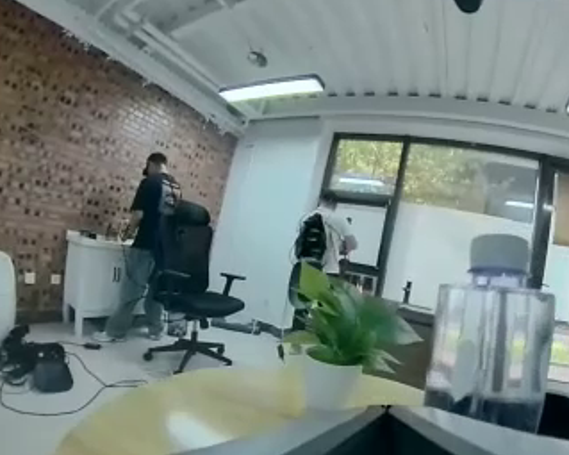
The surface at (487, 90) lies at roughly 6.8ft from the camera.
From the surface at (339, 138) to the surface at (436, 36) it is 6.1ft.
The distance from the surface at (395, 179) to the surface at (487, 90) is 4.7ft.
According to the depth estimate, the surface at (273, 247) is 11.5ft from the camera.
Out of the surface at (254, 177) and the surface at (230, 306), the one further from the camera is the surface at (254, 177).
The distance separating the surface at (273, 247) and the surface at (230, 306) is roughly 4.8ft.
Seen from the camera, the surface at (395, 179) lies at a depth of 10.0ft.
